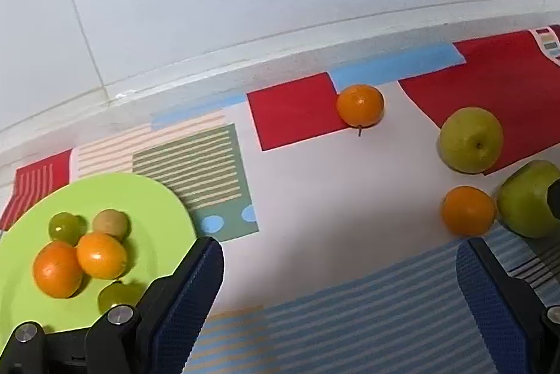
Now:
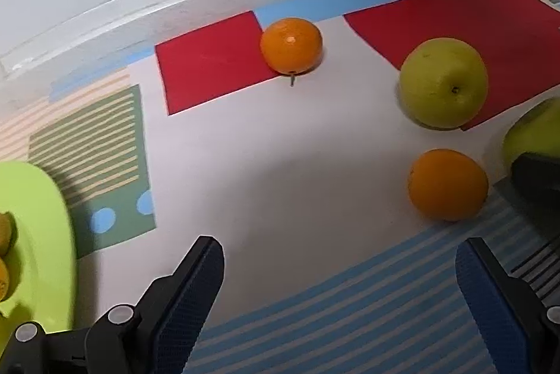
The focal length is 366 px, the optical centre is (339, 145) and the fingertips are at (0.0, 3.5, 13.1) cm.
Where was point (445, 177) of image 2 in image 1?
[467, 205]
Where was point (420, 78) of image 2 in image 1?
[452, 137]
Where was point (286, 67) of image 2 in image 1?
[356, 122]
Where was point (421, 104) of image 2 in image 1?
[453, 155]
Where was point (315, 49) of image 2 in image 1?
[379, 109]
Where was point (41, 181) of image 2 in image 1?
[159, 190]
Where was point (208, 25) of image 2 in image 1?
[290, 81]
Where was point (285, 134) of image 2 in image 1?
[355, 171]
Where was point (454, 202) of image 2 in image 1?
[472, 222]
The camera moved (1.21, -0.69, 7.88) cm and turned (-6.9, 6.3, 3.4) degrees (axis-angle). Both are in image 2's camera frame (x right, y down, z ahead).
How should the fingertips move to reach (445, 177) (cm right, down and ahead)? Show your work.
Same point in image 1: (467, 205)
Lens distortion: too large to triangulate
Depth: about 14.7 cm
Right of the camera = (x - centre x) * depth / focal length = (445 - 339) * 14.7 / 366 = 4.3 cm
Down from the camera = (y - centre y) * depth / focal length = (177 - 145) * 14.7 / 366 = 1.3 cm
From the fingertips = (right, down, depth) - fingertips = (4.3, 1.3, 14.7) - (0.0, 3.5, 13.1) = (4.3, -2.2, 1.6) cm
Would the fingertips close on that exact spot? no
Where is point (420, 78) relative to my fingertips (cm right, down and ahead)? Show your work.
Same point in image 1: (452, 137)
Lens distortion: too large to triangulate
Depth: about 18.0 cm
Right of the camera: about 4.1 cm
Down from the camera: about -3.4 cm
From the fingertips = (right, down, depth) - fingertips = (4.1, -3.4, 18.0) - (0.0, 3.5, 13.1) = (4.1, -6.9, 4.9) cm
Would the fingertips close on that exact spot? no
